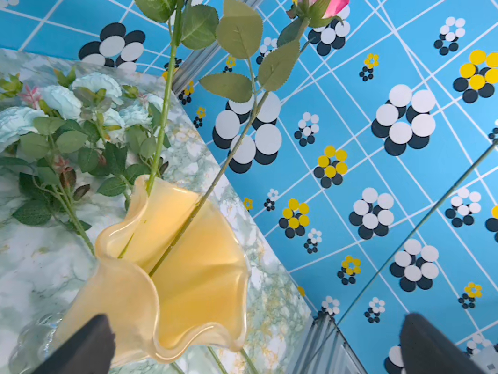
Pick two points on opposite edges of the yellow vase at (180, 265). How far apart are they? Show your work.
Physical size: about 14.2 cm
Opposite edges: (140, 359), (208, 202)
Apparent size = sqrt((208 - 140)^2 + (359 - 202)^2) = 171 px
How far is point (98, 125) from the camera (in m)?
0.527
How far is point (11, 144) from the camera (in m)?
0.433
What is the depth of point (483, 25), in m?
0.654
